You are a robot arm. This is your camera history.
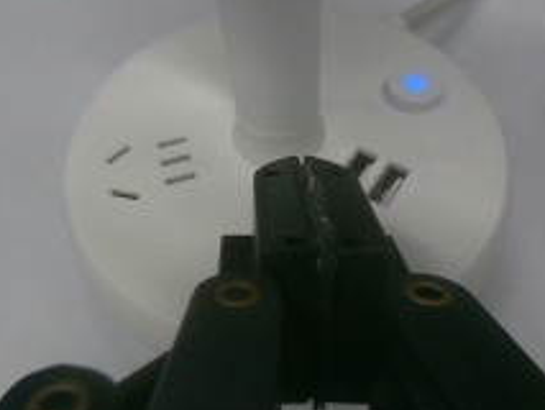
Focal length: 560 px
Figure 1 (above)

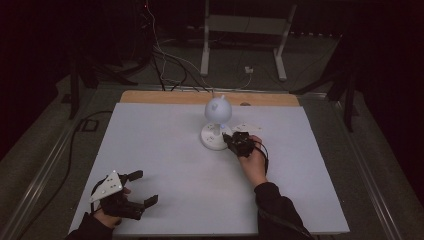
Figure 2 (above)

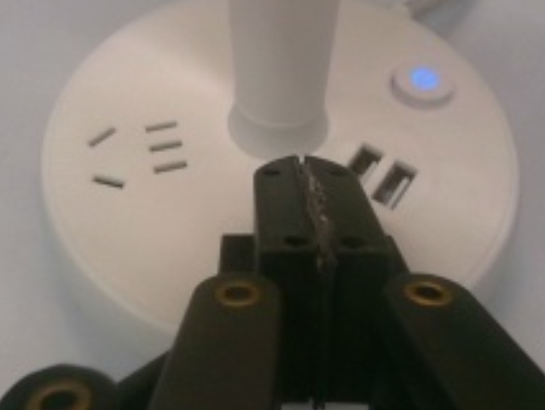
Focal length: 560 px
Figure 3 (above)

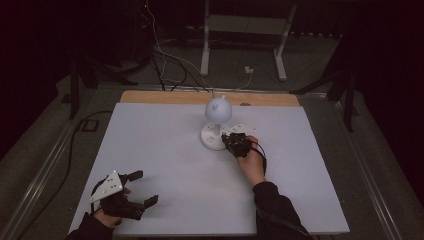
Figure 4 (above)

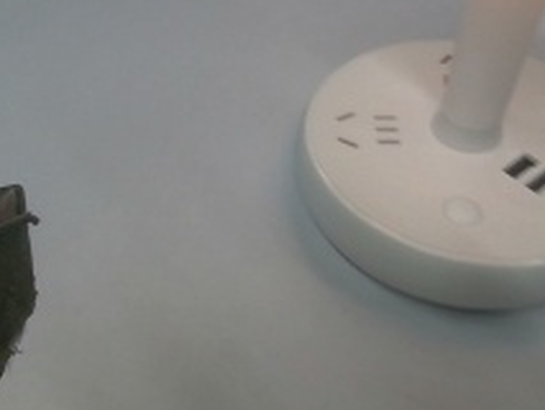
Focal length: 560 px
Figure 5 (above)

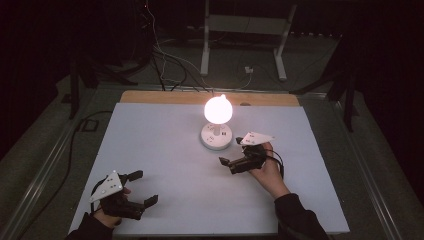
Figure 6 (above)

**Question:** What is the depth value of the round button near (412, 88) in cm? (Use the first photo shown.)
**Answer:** 15.1 cm

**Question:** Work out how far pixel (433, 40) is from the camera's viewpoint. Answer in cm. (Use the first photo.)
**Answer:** 21.2 cm

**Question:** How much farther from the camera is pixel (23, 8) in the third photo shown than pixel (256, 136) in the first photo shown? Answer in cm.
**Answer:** 6.7 cm

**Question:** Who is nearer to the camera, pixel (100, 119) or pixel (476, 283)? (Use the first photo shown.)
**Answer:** pixel (476, 283)

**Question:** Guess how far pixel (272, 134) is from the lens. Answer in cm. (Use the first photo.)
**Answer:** 13.5 cm

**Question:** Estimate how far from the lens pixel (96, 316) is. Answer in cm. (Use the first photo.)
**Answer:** 15.1 cm

